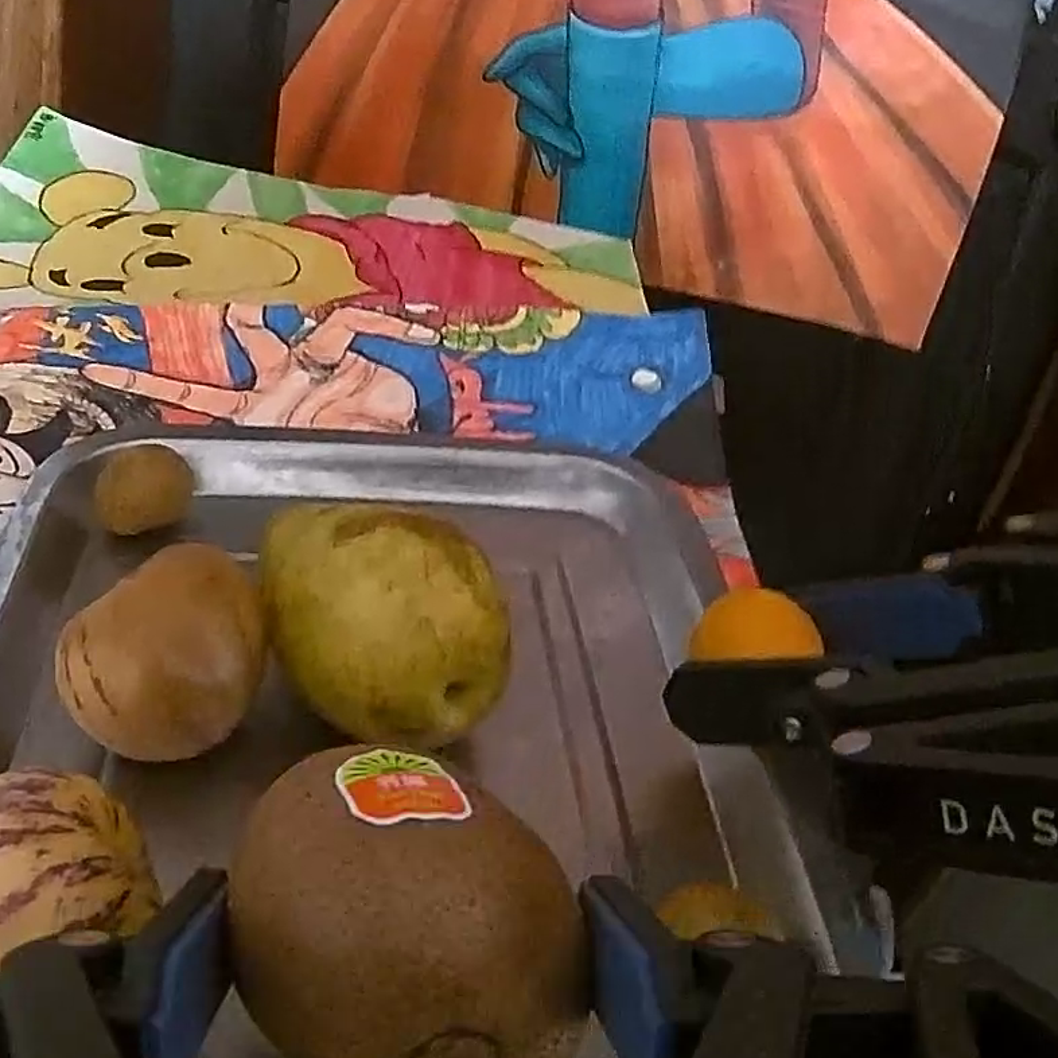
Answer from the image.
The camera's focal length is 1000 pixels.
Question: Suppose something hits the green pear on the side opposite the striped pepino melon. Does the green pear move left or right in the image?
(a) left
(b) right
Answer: (a)

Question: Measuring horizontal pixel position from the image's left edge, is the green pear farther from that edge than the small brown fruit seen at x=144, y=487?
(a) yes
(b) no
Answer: (a)

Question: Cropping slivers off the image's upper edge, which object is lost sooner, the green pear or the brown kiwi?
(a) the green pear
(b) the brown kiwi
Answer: (a)

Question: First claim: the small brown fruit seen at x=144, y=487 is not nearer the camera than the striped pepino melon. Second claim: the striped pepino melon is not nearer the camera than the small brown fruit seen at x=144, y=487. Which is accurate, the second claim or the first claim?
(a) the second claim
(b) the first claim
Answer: (b)

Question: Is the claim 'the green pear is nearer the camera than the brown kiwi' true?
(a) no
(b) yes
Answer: (a)

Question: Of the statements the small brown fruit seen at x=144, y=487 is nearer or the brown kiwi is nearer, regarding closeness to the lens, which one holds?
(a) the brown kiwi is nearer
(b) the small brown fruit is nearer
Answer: (a)

